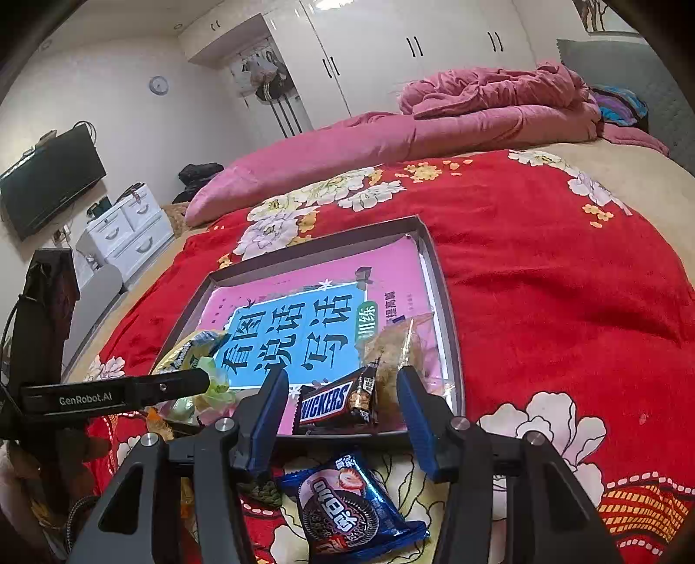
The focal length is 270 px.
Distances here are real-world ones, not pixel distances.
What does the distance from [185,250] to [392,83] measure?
2.399 metres

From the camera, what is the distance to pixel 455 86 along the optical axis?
60.1 centimetres

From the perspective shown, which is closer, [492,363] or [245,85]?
[492,363]

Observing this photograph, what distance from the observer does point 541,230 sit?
214 mm

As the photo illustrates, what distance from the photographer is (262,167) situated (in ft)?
2.131

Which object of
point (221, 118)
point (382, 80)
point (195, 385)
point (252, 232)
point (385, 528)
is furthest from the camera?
point (221, 118)

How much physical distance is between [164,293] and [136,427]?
0.317 meters

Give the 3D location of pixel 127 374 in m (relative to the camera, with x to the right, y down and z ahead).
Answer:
(-0.357, 0.116, 0.318)

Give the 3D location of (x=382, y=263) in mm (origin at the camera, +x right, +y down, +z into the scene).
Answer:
(40, -42, 275)

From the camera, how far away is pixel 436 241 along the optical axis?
0.898 ft

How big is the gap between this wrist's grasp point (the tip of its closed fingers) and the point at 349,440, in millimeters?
38

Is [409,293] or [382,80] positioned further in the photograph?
[382,80]

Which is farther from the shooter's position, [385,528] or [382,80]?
[382,80]

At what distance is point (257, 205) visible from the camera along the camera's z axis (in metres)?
0.608

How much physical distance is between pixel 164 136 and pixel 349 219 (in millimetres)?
2452

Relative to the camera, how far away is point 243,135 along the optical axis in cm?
266.4

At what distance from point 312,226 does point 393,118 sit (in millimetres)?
466

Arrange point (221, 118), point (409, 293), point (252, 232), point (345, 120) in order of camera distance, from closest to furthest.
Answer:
point (409, 293) < point (252, 232) < point (345, 120) < point (221, 118)

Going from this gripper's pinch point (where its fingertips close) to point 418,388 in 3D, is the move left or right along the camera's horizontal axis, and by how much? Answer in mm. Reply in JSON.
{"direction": "right", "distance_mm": 28}

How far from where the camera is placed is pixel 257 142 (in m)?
2.923

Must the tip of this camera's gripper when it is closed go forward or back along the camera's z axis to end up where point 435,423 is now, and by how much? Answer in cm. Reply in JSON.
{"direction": "back", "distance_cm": 5.2}

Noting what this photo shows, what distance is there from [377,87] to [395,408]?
8.807 ft

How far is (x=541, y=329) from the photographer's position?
158mm

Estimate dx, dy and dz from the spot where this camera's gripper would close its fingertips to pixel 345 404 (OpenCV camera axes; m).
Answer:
(0.000, 0.017, 0.005)

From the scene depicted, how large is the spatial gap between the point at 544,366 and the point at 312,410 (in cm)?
15.7

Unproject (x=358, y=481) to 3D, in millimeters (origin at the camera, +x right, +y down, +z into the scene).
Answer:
(7, 93, 117)

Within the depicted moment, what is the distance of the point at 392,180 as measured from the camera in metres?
0.420
